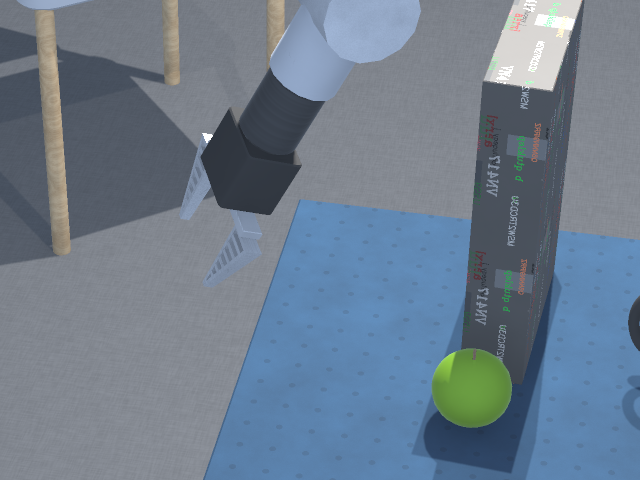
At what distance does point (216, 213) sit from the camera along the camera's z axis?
3060 millimetres

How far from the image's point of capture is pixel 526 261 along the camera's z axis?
1594 mm

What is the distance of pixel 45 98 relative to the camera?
2.794 metres

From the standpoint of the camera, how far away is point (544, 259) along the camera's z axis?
168.3 centimetres

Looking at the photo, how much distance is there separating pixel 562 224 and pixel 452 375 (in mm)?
1494

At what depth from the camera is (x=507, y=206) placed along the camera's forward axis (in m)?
1.568

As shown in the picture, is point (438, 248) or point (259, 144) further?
point (438, 248)

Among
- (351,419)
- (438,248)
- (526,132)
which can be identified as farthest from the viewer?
(438,248)

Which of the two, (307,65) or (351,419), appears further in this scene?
(351,419)

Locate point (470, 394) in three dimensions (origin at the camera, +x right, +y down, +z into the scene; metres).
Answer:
(0.126, 0.129, 1.584)

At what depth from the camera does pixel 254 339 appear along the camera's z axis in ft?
5.632

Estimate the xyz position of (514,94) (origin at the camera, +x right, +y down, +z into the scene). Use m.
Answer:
(0.154, -0.116, 1.506)

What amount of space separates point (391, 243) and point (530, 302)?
255 mm

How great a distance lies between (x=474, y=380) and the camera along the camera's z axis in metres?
1.585

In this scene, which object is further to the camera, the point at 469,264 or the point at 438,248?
the point at 438,248

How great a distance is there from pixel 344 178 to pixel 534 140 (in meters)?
1.630

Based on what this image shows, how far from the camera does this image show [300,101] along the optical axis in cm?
120.0

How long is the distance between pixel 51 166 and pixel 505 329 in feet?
4.462

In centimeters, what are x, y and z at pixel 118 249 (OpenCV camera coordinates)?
(-31.6, 1.5, 297.4)

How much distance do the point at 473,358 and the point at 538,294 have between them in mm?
118

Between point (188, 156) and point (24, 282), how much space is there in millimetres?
427

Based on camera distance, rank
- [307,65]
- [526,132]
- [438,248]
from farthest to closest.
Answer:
[438,248], [526,132], [307,65]

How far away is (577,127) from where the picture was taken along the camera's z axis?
10.804 feet
